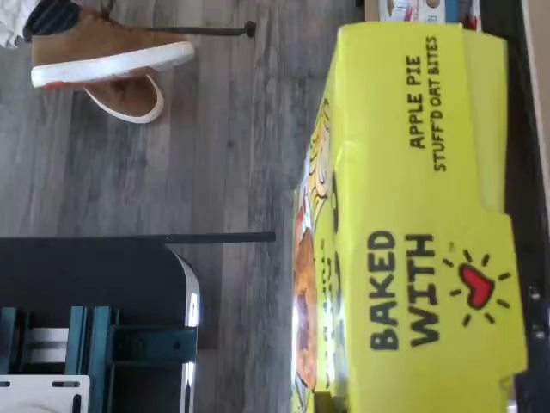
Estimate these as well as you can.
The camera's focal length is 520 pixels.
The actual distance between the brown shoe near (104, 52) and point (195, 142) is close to 23.9 cm.
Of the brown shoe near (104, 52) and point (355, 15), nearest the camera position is the brown shoe near (104, 52).
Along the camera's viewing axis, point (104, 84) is 103.5 cm out.
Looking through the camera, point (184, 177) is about 105.0 cm away.
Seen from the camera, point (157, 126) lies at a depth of 108.2 cm.
